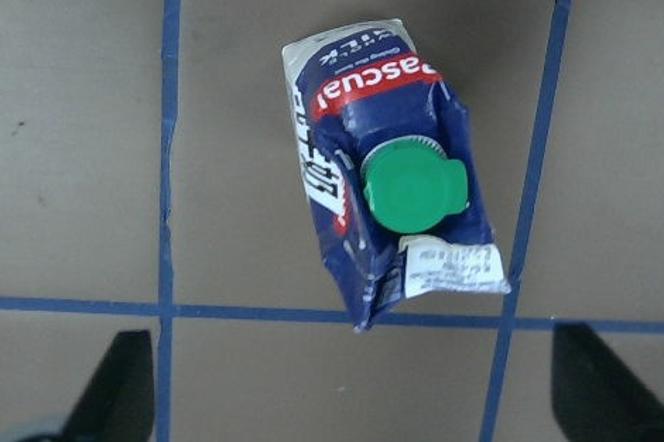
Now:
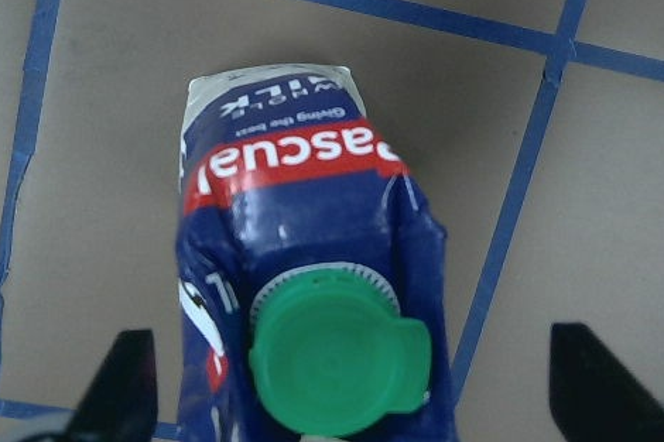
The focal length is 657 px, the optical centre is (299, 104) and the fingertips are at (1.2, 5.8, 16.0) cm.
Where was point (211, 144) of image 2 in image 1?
[320, 81]
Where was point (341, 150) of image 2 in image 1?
[400, 72]
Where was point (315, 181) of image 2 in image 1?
[387, 92]
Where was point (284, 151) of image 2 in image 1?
[366, 78]
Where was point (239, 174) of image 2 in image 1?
[342, 94]
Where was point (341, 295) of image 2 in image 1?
[411, 152]
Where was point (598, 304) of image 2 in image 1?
[626, 177]
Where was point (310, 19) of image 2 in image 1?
out of view
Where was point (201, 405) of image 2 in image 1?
[336, 245]
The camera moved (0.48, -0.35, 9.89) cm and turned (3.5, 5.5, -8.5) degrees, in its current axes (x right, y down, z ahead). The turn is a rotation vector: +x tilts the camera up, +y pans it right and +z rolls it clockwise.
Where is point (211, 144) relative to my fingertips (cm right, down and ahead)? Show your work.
Same point in image 1: (320, 81)
Lens distortion: small
Without the rotation = (320, 81) rotated by (-3.5, -5.5, 8.5) degrees = (257, 120)
Disparity in x = 257 - 211 = 46 px
Pixels from centre = 257 - 299 = -42 px
Depth = (focal length · move right - pixels from centre · move ahead) / disparity = (657 · 0.48 - (-42) · 9.89) / 46 = (315.36 - (-415.38)) / 46 = 730.74 / 46 = 15.9 cm
Right of the camera = (x - centre x) · depth / focal length = (211 - 299) · 15.9 / 657 = -2.1 cm
Down from the camera = (y - centre y) · depth / focal length = (144 - 104) · 15.9 / 657 = 1.0 cm
Offset = (right, down, depth) - fingertips = (-2.1, 1.0, 15.9) - (1.2, 5.8, 16.0) = (-3.3, -4.8, -0.1) cm
Would the fingertips close on that exact spot? no
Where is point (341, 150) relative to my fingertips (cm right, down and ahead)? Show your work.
Same point in image 1: (400, 72)
Lens distortion: small
Without the rotation = (400, 72) rotated by (-3.5, -5.5, 8.5) degrees = (337, 123)
Disparity in y = 123 - 150 = -27 px
Pixels from centre = 123 - 104 = 19 px
Depth = (focal length · move down - pixels from centre · move ahead) / disparity = (657 · (-0.35) - 19 · 9.89) / (-27) = (-229.95 - 187.91) / (-27) = -417.86 / (-27) = 15.5 cm
Right of the camera = (x - centre x) · depth / focal length = (341 - 299) · 15.5 / 657 = 1.0 cm
Down from the camera = (y - centre y) · depth / focal length = (150 - 104) · 15.5 / 657 = 1.1 cm
Offset = (right, down, depth) - fingertips = (1.0, 1.1, 15.5) - (1.2, 5.8, 16.0) = (-0.2, -4.7, -0.5) cm
Would the fingertips close on that exact spot? no
